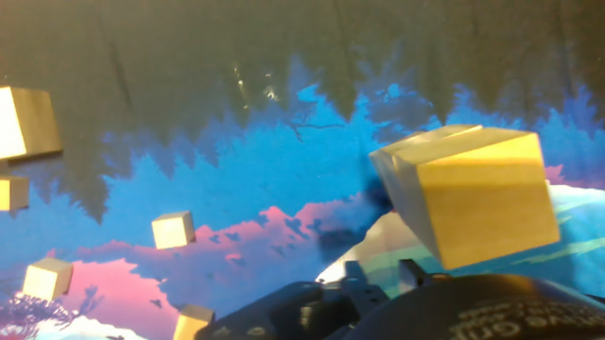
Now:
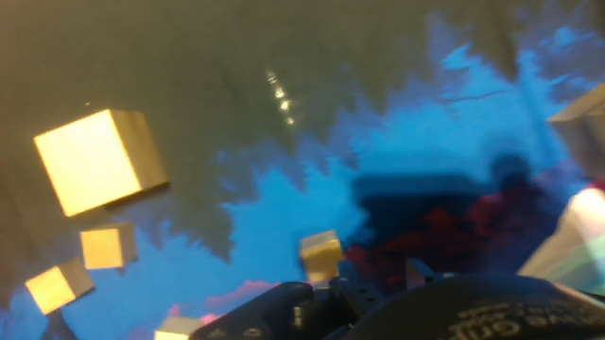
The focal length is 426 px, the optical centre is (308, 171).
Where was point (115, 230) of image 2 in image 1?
[8, 182]
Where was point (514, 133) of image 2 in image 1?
[342, 160]
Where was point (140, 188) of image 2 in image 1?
[27, 151]
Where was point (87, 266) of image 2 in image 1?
out of view
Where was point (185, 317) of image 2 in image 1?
[60, 260]
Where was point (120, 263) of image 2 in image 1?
[8, 208]
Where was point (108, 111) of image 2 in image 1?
[9, 88]
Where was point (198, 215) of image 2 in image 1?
[81, 181]
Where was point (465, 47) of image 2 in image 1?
[316, 86]
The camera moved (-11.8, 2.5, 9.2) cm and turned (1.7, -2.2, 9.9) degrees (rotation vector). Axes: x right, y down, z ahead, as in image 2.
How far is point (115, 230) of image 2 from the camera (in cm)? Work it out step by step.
Same point in image 1: (8, 182)
Lens distortion: small
With the camera's turn undone = (8, 182) rotated by (-1.7, 2.2, -9.9) degrees = (38, 243)
Shift in x = 38 - 115 = -77 px
Pixels from centre = 38 - 308 = -270 px
Depth = (focal length × move right - pixels from centre × move ahead) / shift = (426 × (-11.8) - (-270) × 9.2) / (-77) = (-5026.8 - (-2484)) / (-77) = -2542.8 / (-77) = 33.0 cm
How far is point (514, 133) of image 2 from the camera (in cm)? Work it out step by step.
Same point in image 1: (342, 160)
Lens distortion: small
With the camera's turn undone = (342, 160) rotated by (-1.7, 2.2, -9.9) degrees = (357, 165)
Shift in x = 357 - 514 = -157 px
Pixels from centre = 357 - 308 = 49 px
Depth = (focal length × move right - pixels from centre × move ahead) / shift = (426 × (-11.8) - 49 × 9.2) / (-157) = (-5026.8 - 450.8) / (-157) = -5477.6 / (-157) = 34.9 cm
